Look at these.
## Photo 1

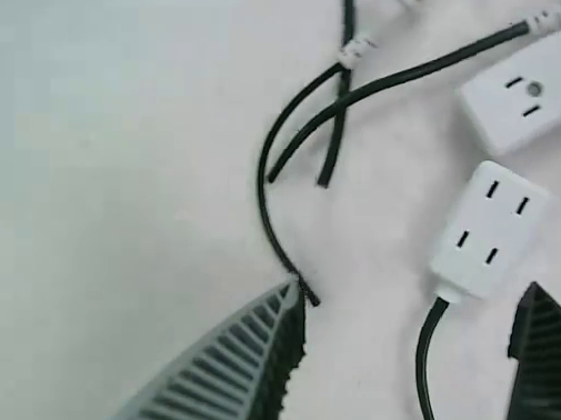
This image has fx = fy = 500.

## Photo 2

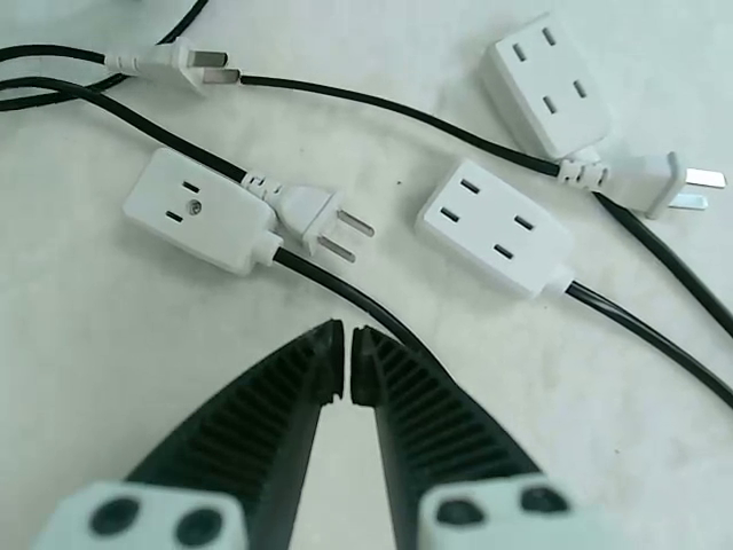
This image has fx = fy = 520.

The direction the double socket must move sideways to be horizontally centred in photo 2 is left.
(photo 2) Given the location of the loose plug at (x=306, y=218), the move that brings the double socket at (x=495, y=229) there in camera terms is 6.7 centimetres left, 0.5 centimetres up and 1.5 centimetres forward.
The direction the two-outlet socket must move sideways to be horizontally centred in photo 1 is left.
